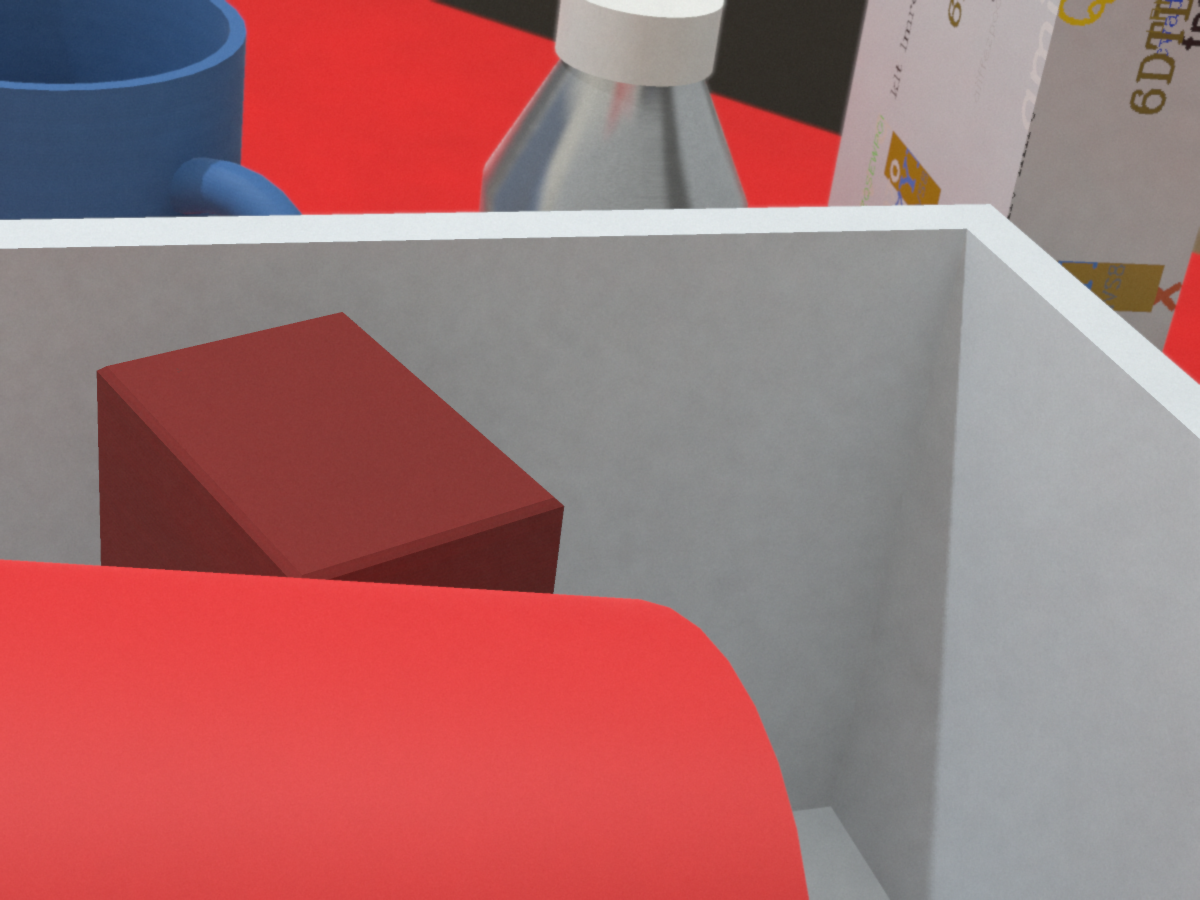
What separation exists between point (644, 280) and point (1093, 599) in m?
0.080

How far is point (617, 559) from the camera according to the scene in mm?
330

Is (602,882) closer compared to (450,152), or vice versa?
(602,882)

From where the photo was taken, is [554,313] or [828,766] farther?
[828,766]

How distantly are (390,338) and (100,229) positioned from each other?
44 mm

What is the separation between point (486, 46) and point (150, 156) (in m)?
0.385

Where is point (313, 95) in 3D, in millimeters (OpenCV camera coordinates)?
(-94, -116, 667)

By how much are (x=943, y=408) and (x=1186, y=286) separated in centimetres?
32.0

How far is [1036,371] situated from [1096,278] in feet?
0.246

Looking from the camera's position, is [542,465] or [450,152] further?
[450,152]

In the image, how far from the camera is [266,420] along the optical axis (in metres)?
0.236

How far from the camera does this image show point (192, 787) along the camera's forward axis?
14.4 centimetres

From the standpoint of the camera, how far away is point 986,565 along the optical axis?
0.319m

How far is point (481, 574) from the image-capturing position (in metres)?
0.227

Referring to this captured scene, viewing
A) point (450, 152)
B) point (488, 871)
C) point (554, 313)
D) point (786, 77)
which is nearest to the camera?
point (488, 871)

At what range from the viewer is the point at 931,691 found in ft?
1.109

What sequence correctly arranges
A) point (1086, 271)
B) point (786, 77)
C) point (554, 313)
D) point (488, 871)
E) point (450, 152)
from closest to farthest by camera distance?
point (488, 871)
point (554, 313)
point (1086, 271)
point (450, 152)
point (786, 77)

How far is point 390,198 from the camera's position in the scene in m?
0.602

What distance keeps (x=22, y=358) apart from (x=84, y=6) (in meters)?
0.154

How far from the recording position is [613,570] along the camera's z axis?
33.1 cm

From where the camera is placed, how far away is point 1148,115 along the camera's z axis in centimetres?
35.5

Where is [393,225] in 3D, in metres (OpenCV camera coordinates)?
(-0.030, -0.032, 0.292)

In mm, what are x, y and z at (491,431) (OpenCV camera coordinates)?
(-17, -3, 310)
